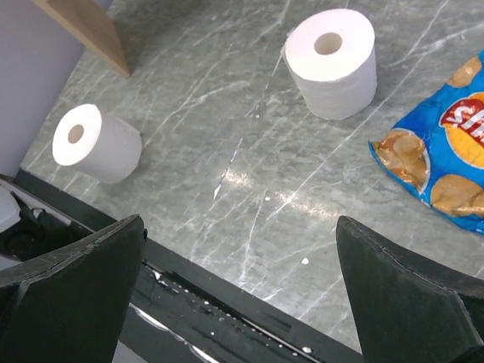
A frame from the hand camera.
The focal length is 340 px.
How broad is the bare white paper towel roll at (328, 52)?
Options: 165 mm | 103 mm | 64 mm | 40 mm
103 mm
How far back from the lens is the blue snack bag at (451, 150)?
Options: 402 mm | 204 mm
402 mm
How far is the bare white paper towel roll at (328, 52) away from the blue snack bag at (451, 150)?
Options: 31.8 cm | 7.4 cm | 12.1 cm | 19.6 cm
19.6 cm
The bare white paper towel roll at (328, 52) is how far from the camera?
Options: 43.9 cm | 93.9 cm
43.9 cm
